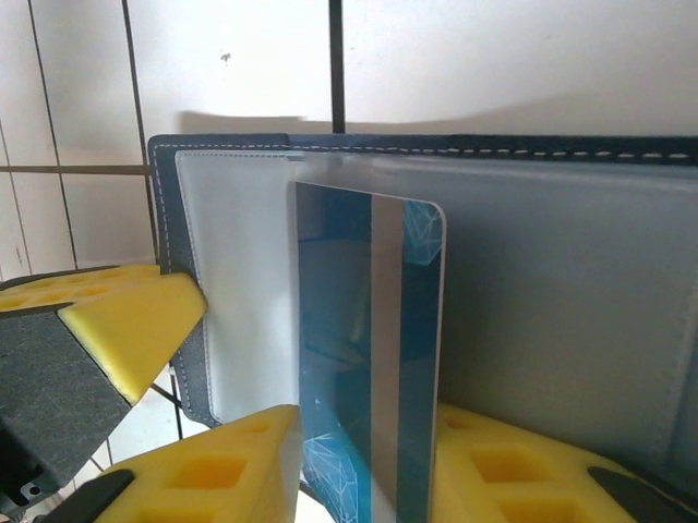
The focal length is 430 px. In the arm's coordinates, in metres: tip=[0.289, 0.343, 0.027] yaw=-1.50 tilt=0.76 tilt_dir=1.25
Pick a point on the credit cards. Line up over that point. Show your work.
Credit cards: at (360, 328)
Where the gripper would land: (358, 425)
Error right in the image ≈ 0.005 m
Error up in the image ≈ 0.025 m
Image right, in the arm's axes = (cos(yaw), sin(yaw)) = (cos(-1.50), sin(-1.50)) = (0.071, -0.997)
Image up, in the arm's axes = (-sin(yaw), cos(yaw)) = (0.997, 0.071)
Move = error right × image right + error up × image up = 0.005 × (0.071, -0.997) + 0.025 × (0.997, 0.071) = (0.025, -0.003) m
Target = tip + move = (0.289, 0.343) + (0.025, -0.003) = (0.314, 0.340) m
Length of the move = √(0.025² + (-0.003)²) = 0.025 m
Lined up before moving (within 0.02 m)? 0.025 ≥ 0.02, so no
